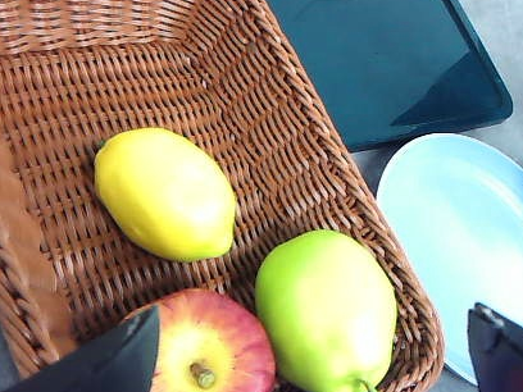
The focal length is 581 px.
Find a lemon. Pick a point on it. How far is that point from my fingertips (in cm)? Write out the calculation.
Where the fingertips would meet: at (320, 346), depth ≈ 12.3 cm
Lemon: at (167, 194), depth ≈ 27.3 cm
Forward = object depth − fingertip depth = 27.3 − 12.3 = 15.0 cm
Right of the fingertips ≈ -7.1 cm
Down from the fingertips ≈ -3.6 cm
Straight-line distance = √(forward² + right² + down²) = √(15.0² + (-7.1)² + (-3.6)²) = 17.0 cm
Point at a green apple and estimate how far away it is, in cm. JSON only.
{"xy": [326, 309], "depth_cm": 26.2}
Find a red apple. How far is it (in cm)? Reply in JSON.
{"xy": [205, 374], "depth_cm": 23.5}
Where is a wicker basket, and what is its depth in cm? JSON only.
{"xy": [0, 232], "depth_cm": 22.9}
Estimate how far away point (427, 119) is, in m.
0.48
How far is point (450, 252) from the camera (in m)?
0.43
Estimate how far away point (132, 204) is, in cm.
27.5
